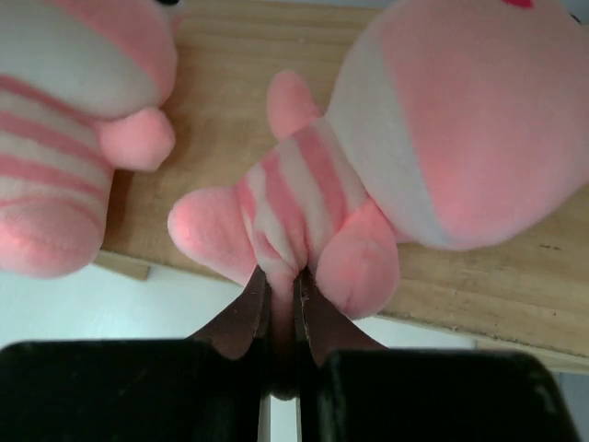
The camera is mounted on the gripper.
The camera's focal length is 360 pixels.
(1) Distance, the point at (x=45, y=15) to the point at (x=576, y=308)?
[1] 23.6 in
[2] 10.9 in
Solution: [2] 10.9 in
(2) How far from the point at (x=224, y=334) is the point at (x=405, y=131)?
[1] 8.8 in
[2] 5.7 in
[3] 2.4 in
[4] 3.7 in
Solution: [4] 3.7 in
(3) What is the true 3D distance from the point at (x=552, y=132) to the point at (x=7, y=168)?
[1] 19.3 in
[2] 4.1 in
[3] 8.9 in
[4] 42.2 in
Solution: [3] 8.9 in
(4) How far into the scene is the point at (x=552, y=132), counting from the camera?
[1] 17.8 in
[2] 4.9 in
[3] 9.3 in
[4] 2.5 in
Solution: [2] 4.9 in
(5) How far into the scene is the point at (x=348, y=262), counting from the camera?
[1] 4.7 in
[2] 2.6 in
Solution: [1] 4.7 in
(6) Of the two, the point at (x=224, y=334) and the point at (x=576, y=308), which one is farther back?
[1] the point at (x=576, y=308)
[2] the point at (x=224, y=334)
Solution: [1] the point at (x=576, y=308)
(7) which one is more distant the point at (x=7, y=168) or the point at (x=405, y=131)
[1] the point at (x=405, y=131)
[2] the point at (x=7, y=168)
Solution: [2] the point at (x=7, y=168)
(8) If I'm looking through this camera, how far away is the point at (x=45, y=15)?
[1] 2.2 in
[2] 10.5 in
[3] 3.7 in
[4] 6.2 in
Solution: [4] 6.2 in
